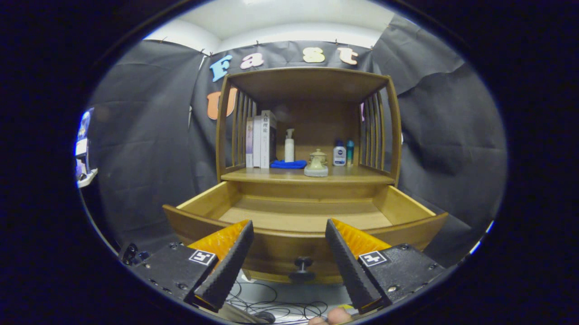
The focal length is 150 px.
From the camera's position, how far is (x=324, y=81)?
43.1cm

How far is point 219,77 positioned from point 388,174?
1.521 m

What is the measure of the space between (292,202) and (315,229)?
0.183 meters

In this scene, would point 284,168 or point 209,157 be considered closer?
point 284,168

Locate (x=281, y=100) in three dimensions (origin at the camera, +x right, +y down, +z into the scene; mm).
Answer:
(-62, -369, 659)

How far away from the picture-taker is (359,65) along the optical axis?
0.945 meters

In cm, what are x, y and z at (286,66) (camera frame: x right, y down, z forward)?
(-6.7, -102.7, 101.8)

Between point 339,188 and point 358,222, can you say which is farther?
point 339,188

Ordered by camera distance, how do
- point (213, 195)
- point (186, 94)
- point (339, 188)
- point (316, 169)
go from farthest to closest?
point (186, 94)
point (339, 188)
point (316, 169)
point (213, 195)

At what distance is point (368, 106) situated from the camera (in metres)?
0.520

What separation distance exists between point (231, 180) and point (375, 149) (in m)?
0.531

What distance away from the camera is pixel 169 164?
80.6 centimetres

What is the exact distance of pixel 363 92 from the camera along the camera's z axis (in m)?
0.478

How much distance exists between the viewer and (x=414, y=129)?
0.685m

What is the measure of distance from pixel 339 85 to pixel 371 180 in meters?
0.408

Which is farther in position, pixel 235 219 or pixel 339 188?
pixel 339 188

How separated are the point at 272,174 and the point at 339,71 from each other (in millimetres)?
444

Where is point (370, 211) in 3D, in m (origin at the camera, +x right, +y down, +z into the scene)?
(0.242, 0.170, 0.387)

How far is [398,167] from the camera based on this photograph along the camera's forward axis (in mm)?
338

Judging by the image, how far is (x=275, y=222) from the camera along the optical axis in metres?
0.354

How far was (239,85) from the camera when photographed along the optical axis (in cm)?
45.4

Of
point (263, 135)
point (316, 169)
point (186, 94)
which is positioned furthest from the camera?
point (186, 94)

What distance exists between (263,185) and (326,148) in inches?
15.03
